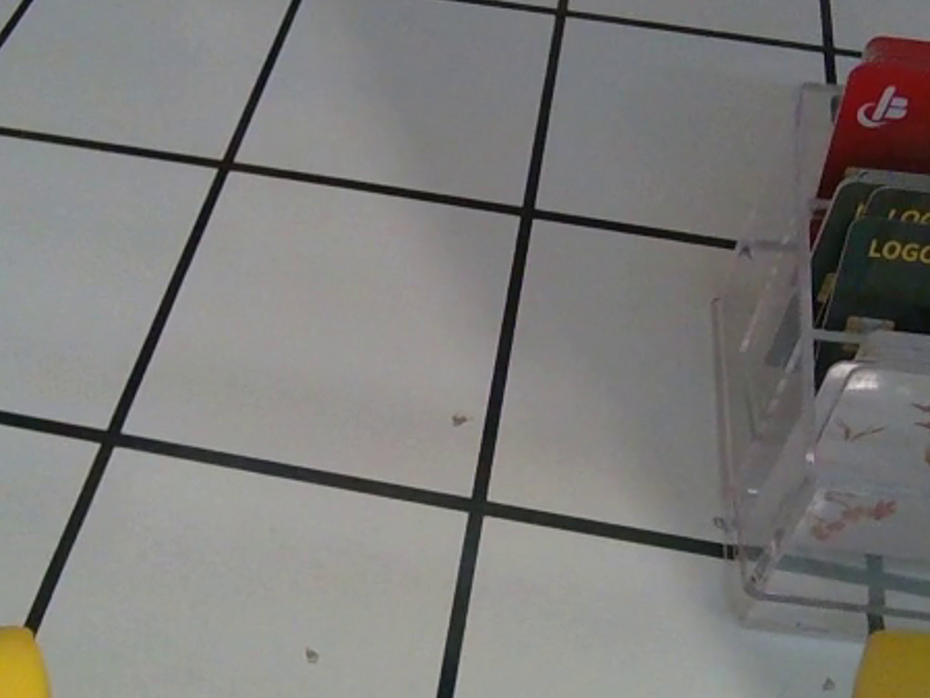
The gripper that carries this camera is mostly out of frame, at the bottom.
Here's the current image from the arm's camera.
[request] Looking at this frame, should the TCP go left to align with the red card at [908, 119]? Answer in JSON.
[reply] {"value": false}
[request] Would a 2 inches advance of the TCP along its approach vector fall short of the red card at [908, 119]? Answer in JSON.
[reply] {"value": true}
